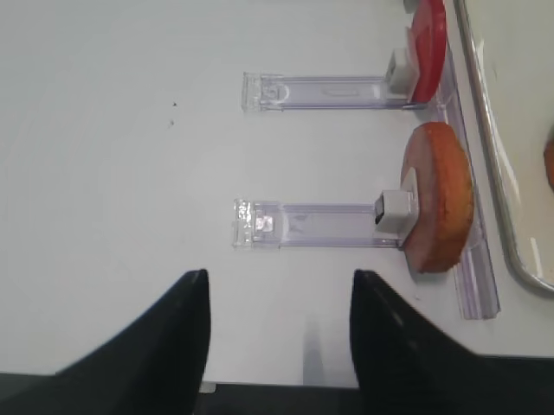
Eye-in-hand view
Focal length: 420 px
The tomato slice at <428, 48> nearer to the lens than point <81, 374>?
no
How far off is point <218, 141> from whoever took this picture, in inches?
Looks like 14.3 inches.
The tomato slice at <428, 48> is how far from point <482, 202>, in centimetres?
About 12.4 centimetres apart.
